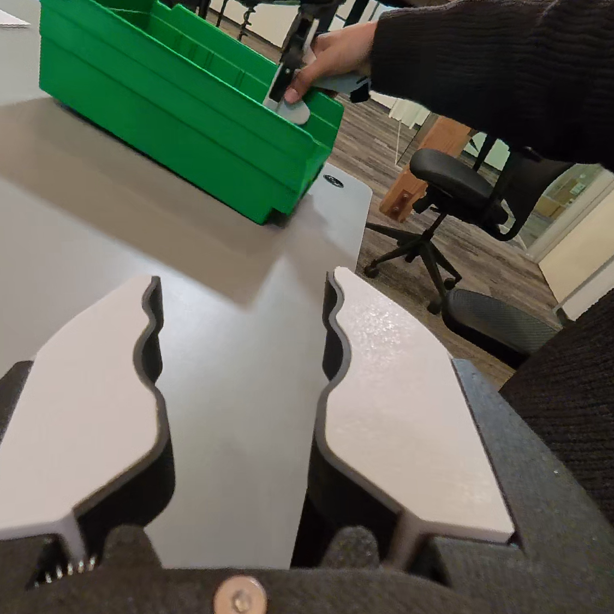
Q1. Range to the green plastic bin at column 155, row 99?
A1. I'd estimate 15.6 in.

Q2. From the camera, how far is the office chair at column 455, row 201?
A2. Somewhere near 84.0 in.

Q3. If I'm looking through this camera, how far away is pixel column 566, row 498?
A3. That's 2.8 in.

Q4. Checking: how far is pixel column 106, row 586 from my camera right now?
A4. Approximately 1.9 in.

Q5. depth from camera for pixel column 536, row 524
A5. I'd estimate 2.6 in.

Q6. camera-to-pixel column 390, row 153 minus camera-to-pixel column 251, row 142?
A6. I'd say 167.1 in.

